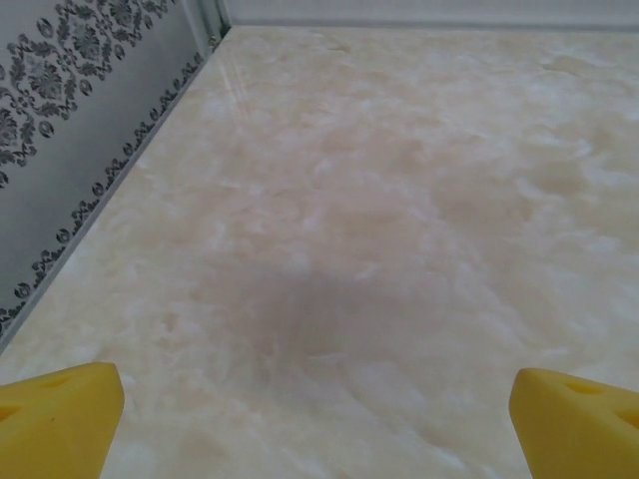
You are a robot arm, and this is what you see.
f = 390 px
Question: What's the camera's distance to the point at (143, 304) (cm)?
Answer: Looks like 27.3 cm.

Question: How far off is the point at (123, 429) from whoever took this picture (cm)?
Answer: Its depth is about 22.6 cm.

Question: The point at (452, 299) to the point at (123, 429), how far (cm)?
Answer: About 21.2 cm, straight-line.

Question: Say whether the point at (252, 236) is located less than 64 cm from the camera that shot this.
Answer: Yes

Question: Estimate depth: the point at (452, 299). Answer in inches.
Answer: The camera is 9.7 in from the point at (452, 299).

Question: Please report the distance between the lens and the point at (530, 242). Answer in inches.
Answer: Roughly 10.2 in.

